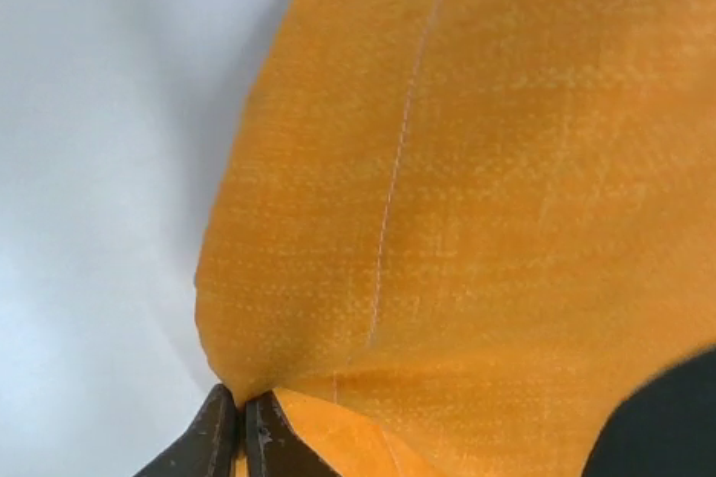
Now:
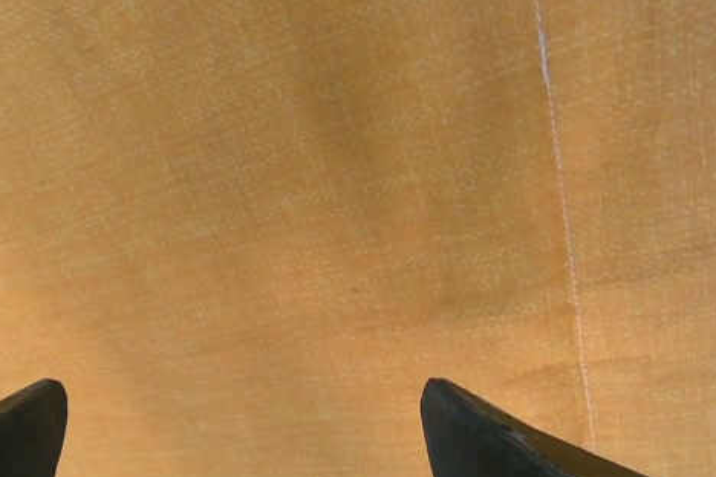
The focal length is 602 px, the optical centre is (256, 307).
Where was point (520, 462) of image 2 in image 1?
on the gripper
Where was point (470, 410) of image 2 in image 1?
on the gripper
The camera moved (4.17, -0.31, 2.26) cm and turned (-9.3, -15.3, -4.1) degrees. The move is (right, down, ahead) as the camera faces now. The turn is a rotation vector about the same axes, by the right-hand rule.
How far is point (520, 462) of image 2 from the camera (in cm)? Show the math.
In image 1: it moves with the camera, so can't triangulate
Depth: about 9.5 cm
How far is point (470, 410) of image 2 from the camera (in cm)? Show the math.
In image 1: it moves with the camera, so can't triangulate
Depth: about 11.8 cm
